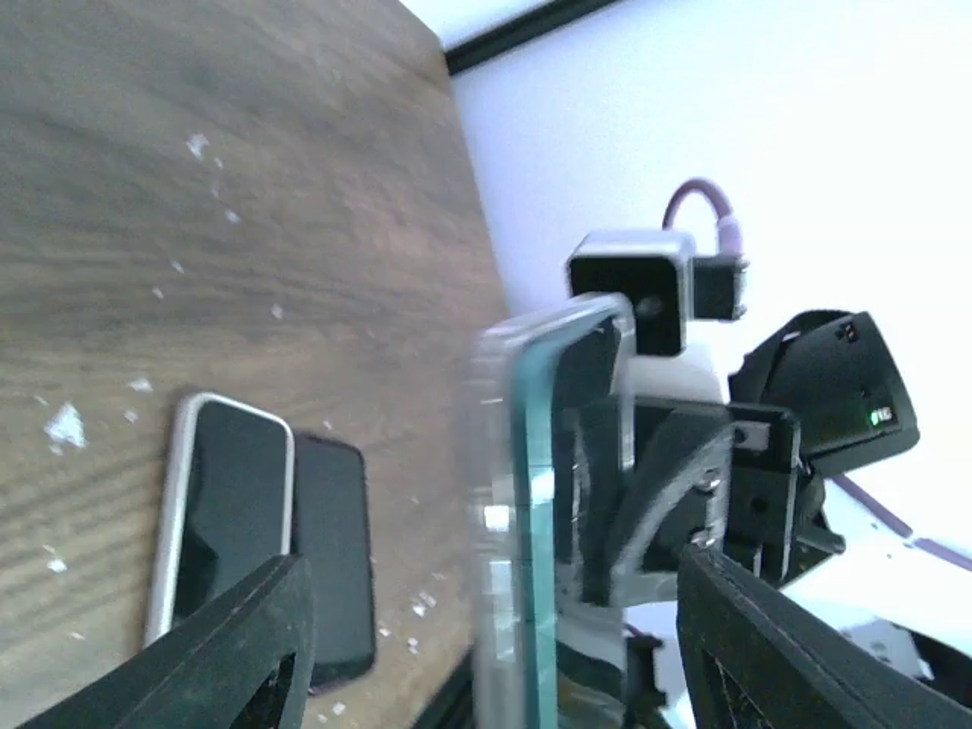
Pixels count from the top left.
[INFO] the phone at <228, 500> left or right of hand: Left
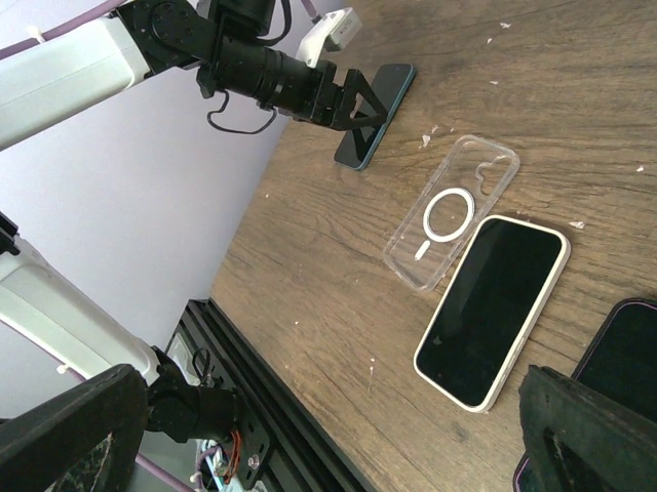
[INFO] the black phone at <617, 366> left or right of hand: Right
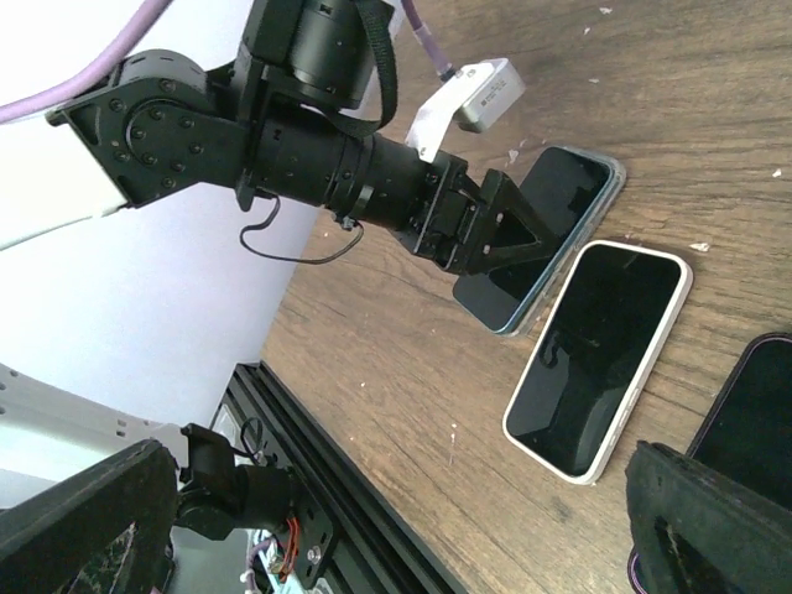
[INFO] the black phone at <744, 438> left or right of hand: Right
